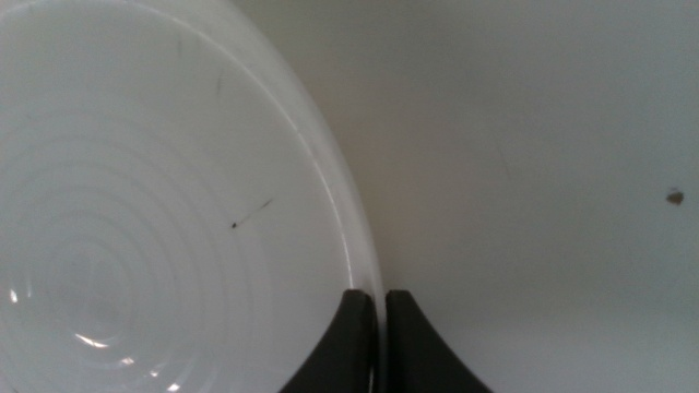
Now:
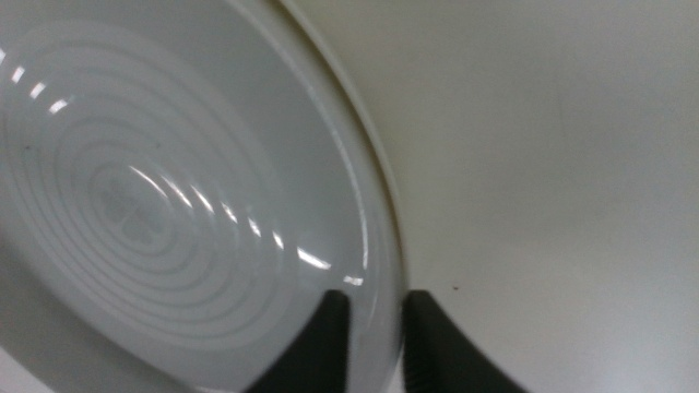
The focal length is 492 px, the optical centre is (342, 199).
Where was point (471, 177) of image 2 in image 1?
[423, 247]
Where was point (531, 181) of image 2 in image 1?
[484, 243]
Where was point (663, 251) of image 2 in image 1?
[639, 305]
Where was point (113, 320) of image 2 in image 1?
out of view
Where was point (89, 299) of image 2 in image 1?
out of view
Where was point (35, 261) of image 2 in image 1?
out of view
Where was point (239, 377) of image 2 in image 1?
out of view
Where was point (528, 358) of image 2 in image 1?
out of view
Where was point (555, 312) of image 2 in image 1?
out of view
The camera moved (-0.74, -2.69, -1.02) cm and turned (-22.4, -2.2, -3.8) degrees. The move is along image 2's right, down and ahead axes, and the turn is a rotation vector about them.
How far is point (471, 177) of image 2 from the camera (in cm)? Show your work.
Match in image 1: (423, 247)
Lens distortion: small
Without the rotation = (423, 247) rotated by (22.4, 2.2, 3.8) degrees = (449, 56)
Disparity in y = 56 - 177 = -121 px
Pixels from centre = 56 - 199 = -143 px
Depth = (focal length * move down - pixels from centre * move ahead) / disparity = (492 * (-2.69) - (-143) * (-1.02)) / (-121) = (-1323.48 - 145.86) / (-121) = -1469.34 / (-121) = 12.1 cm
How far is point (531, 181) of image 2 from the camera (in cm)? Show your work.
Match in image 1: (484, 243)
Lens distortion: small
Without the rotation = (484, 243) rotated by (22.4, 2.2, 3.8) degrees = (514, 56)
Disparity in y = 56 - 181 = -125 px
Pixels from centre = 56 - 199 = -143 px
Depth = (focal length * move down - pixels from centre * move ahead) / disparity = (492 * (-2.69) - (-143) * (-1.02)) / (-125) = (-1323.48 - 145.86) / (-125) = -1469.34 / (-125) = 11.8 cm
